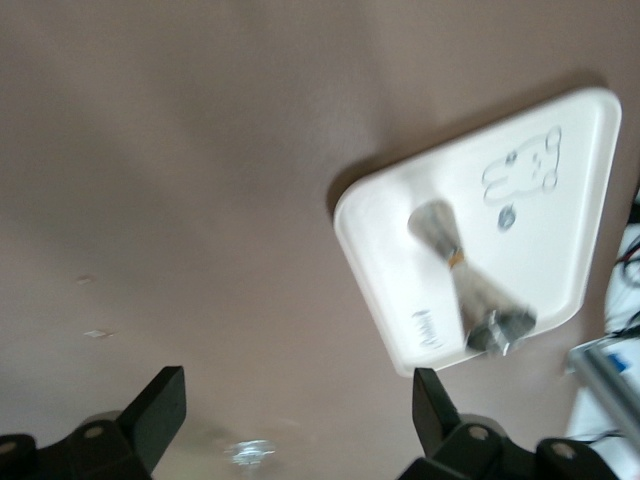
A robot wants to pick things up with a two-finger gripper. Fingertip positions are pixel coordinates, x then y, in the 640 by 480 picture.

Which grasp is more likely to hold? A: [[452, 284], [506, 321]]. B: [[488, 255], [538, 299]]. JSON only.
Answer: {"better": "A", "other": "slips"}

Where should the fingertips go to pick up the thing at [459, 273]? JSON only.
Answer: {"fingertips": [[428, 337], [543, 269]]}

